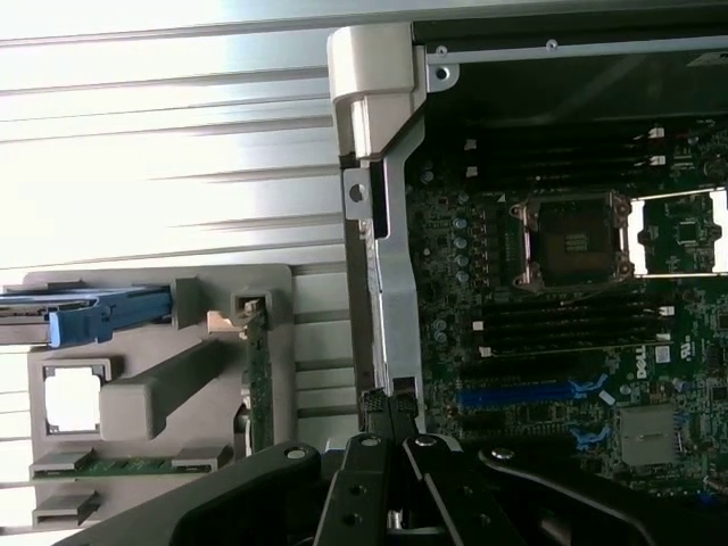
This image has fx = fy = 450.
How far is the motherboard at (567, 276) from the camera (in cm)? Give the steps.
Real size ≈ 26.0 cm
Opposite edges: (567, 126), (567, 456)
Size in pixels = 456 - 126 = 330 px
Depth = focal length · real size / size in pixels = 450 · 26.0 / 330 = 35.5 cm
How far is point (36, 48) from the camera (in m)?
0.362
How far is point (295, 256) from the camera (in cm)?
36.8
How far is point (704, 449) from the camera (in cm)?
36.0
